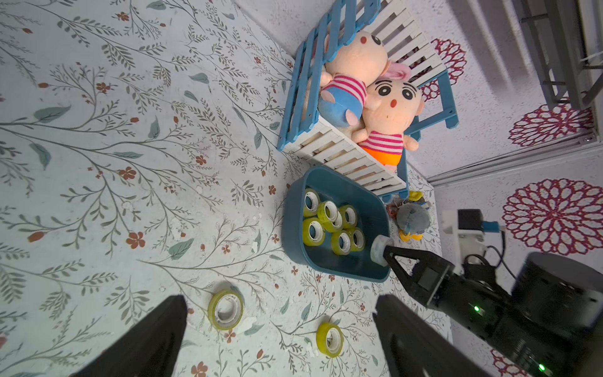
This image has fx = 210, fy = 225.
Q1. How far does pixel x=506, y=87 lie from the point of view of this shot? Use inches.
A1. about 21 inches

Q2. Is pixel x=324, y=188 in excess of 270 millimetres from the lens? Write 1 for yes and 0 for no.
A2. 1

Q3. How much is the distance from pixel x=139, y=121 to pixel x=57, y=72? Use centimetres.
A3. about 9 centimetres

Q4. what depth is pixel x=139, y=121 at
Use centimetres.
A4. about 28 centimetres

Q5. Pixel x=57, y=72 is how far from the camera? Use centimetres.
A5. about 24 centimetres

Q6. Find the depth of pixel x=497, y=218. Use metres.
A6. about 0.74 metres

